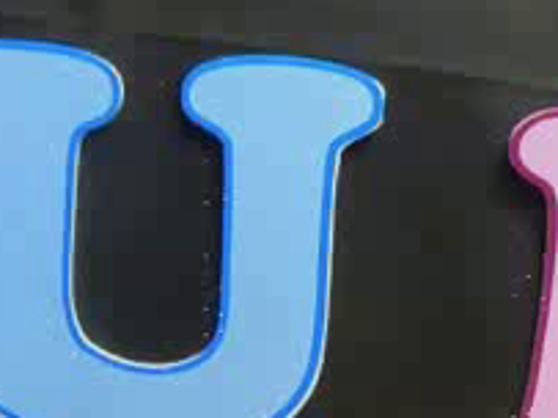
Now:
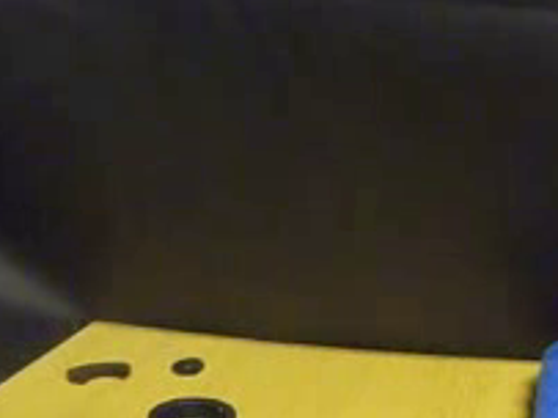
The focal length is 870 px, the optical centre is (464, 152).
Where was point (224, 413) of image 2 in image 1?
out of view
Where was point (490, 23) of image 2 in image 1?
out of view
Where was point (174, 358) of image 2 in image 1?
out of view
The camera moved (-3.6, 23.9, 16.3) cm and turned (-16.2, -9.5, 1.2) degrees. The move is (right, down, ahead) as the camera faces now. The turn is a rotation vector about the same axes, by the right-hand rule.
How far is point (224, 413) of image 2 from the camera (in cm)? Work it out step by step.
Same point in image 1: out of view, so can't triangulate
Estimated depth ≈ 52.3 cm
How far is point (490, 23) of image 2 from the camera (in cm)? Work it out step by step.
Same point in image 1: out of view, so can't triangulate
Estimated depth ≈ 50.0 cm
